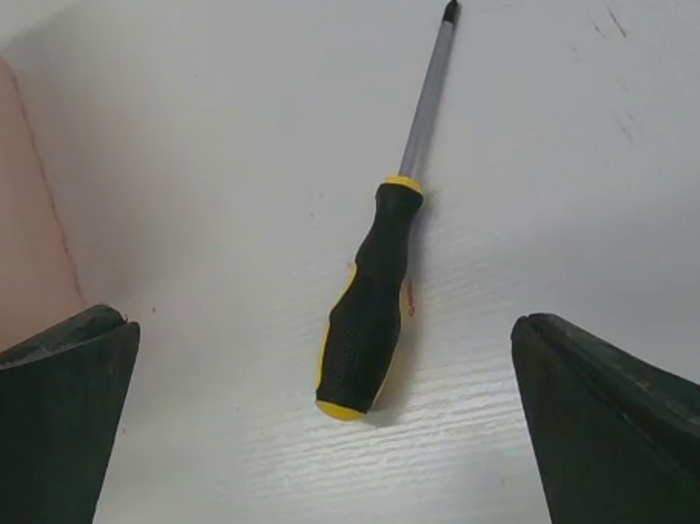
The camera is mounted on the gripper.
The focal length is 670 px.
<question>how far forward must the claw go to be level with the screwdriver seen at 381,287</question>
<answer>Roughly 74 millimetres.</answer>
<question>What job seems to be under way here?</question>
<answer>Picking up a screwdriver</answer>
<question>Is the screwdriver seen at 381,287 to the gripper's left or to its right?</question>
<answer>Pretty sure it's right.</answer>
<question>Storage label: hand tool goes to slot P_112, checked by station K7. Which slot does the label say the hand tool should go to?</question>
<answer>P_112</answer>
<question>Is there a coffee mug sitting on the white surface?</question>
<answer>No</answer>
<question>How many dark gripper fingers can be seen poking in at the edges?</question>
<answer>Two</answer>
